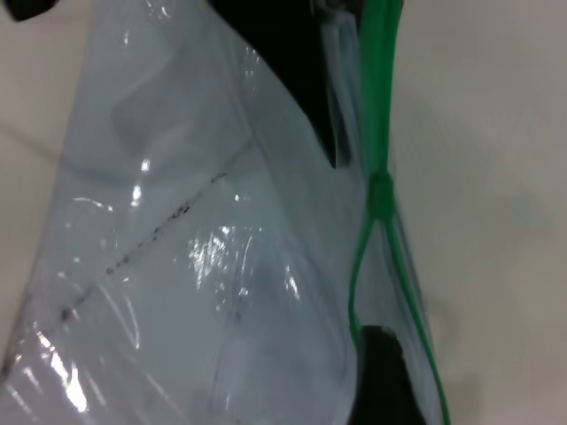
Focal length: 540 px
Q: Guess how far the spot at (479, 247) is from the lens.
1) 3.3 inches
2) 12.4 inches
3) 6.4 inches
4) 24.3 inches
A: 2
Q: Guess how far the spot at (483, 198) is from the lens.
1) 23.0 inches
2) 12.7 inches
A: 2
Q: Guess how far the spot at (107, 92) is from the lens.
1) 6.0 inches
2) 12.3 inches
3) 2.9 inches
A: 2
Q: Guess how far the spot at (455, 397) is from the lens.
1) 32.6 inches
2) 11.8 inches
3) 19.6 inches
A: 2
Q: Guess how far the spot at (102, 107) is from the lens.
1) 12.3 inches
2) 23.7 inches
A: 1
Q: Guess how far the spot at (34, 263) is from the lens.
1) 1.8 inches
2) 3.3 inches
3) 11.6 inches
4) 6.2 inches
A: 3
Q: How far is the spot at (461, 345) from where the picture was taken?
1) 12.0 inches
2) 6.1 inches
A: 1
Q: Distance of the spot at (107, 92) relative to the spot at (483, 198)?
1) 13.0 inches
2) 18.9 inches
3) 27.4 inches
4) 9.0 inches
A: 4
